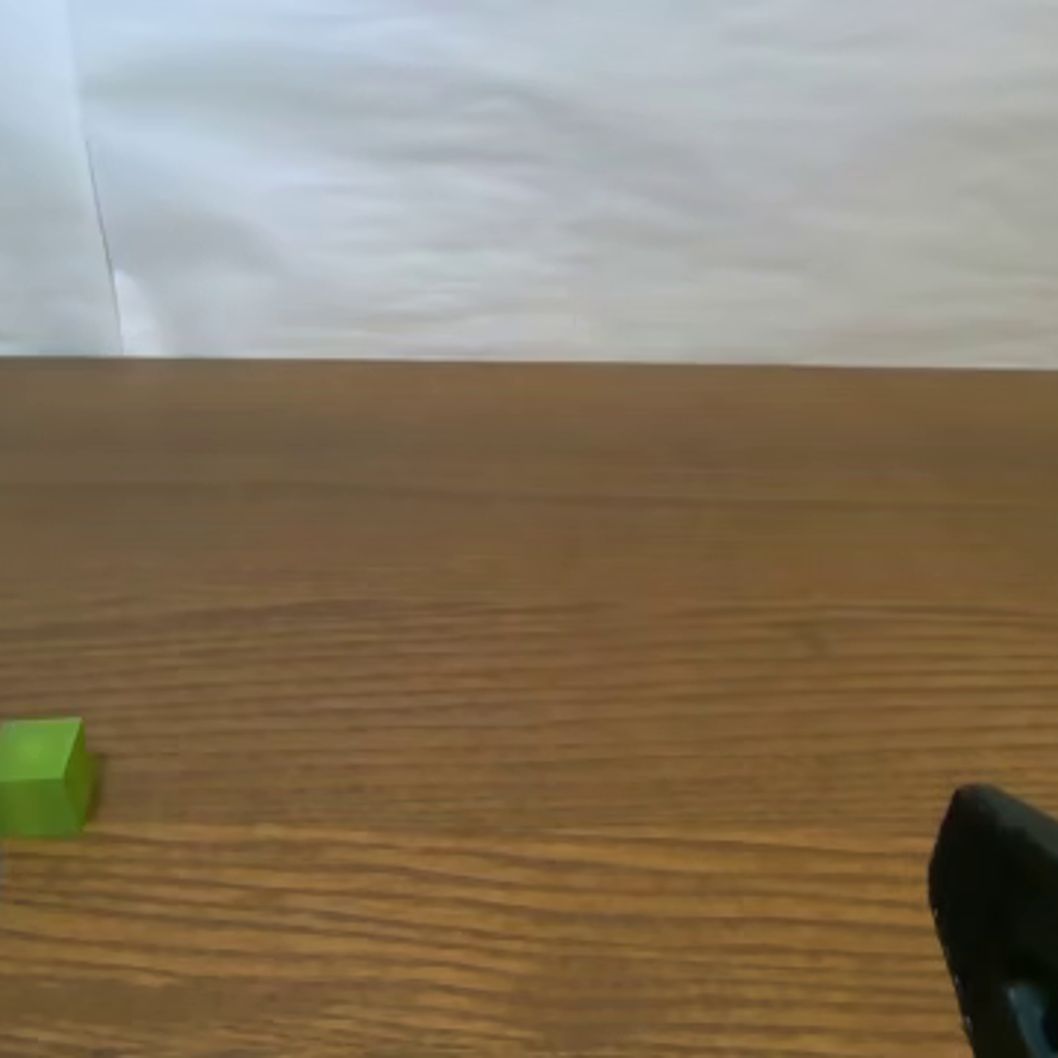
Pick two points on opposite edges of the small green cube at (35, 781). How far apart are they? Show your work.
Actual span: about 3.6 cm
Edges: (35, 721), (35, 836)
Span in pixels = 836 - 721 = 115 px
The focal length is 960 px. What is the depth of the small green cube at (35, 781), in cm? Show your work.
Depth = focal length * actual span / span in pixels = 960 * 3.6 / 115 = 30.1 cm
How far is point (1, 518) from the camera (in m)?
0.468
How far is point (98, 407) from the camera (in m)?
0.572
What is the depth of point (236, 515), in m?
0.473
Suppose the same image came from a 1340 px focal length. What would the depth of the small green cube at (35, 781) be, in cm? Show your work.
Depth = focal length * actual span / span in pixels = 1340 * 3.6 / 115 = 41.9 cm
